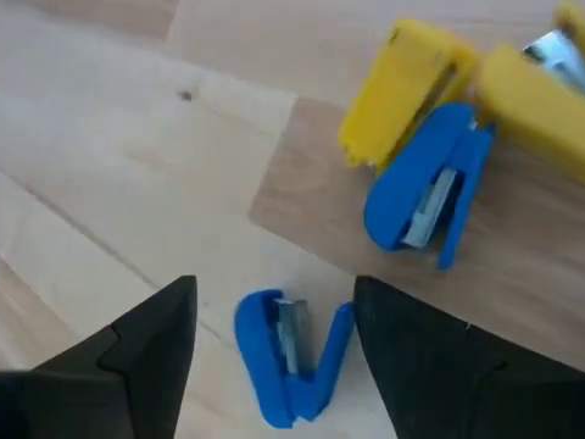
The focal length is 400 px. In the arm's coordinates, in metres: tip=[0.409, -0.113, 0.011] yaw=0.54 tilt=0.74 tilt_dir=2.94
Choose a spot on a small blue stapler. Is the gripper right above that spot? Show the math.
Small blue stapler: pixel (290, 354)
Spot straight below the gripper: (312, 288)
Error right in the picture ≈ -0.004 m
Error up in the picture ≈ -0.020 m
Picture right, in the arm's axes = (cos(yaw), sin(yaw)) = (cos(0.54), sin(0.54)) = (0.858, 0.514)
Picture up, in the arm's axes = (-sin(yaw), cos(yaw)) = (-0.514, 0.858)
Move = error right × picture right + error up × picture up = -0.004 × (0.858, 0.514) + (-0.020) × (-0.514, 0.858) = (0.007, -0.019) m
New position = tip + move = (0.409, -0.113) + (0.007, -0.019) = (0.416, -0.132) m
Distance to move = √(0.007² + (-0.019)²) = 0.02025 m
Lined up (within 0.02 m)? 0.02025 ≥ 0.02, so no
